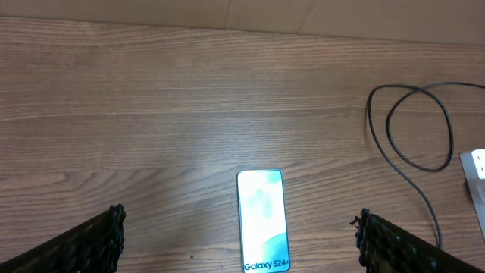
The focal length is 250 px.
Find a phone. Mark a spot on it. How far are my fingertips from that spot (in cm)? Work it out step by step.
Where the fingertips would meet: pixel (240, 224), depth ≈ 9.5 cm
Phone: pixel (265, 249), depth ≈ 37.8 cm
Forward = object depth − fingertip depth = 37.8 − 9.5 = 28.3 cm
Right of the fingertips ≈ 3.5 cm
Down from the fingertips ≈ 13.9 cm
Total distance = √(forward² + right² + down²) = √(28.3² + 3.5² + 13.9²) = 31.7 cm
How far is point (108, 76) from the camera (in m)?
0.40
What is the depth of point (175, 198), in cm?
37.7
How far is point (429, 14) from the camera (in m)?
0.47
